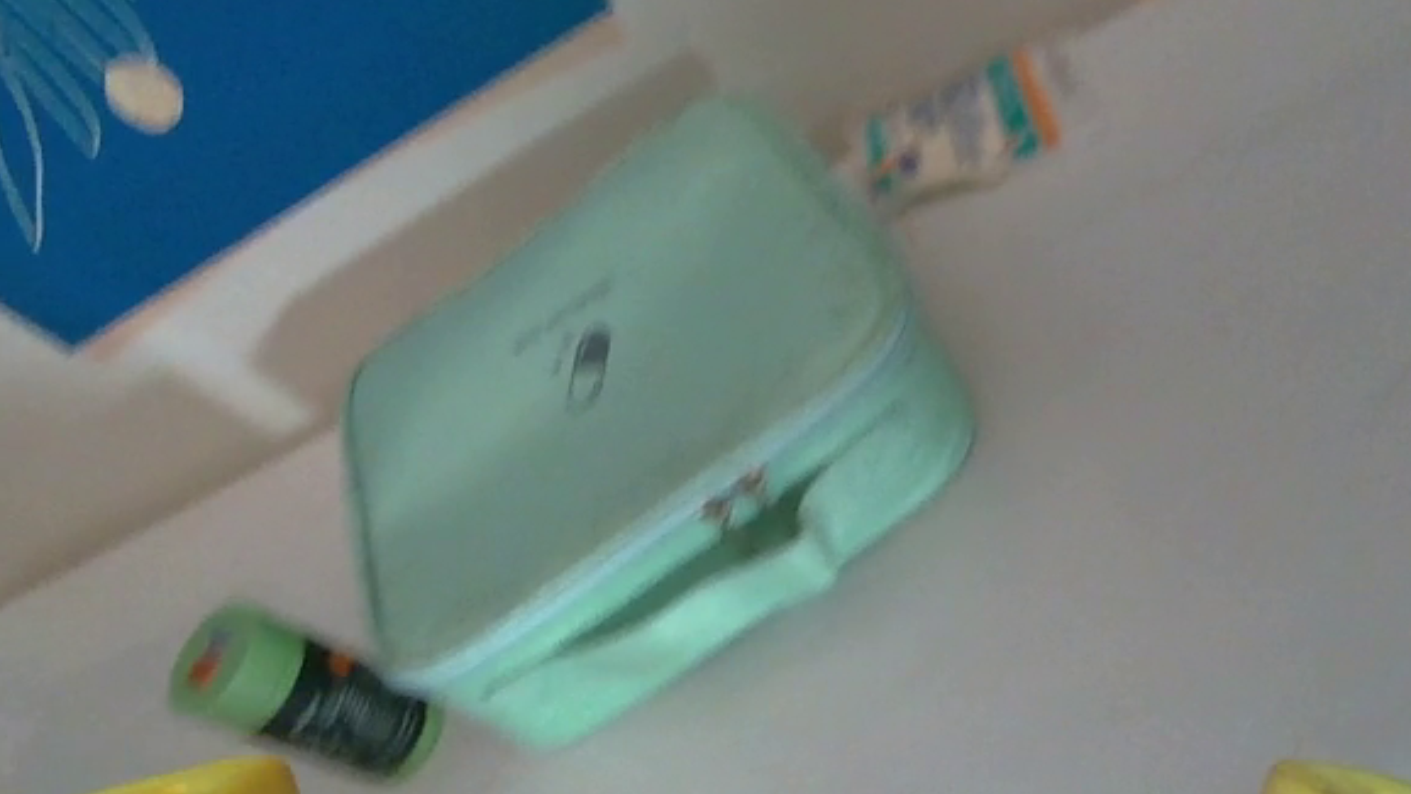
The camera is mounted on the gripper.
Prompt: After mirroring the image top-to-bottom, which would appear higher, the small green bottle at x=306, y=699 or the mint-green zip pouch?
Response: the small green bottle

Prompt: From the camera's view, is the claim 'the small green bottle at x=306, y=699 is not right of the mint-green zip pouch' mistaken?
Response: no

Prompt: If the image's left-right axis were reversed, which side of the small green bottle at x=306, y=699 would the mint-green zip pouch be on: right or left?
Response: left

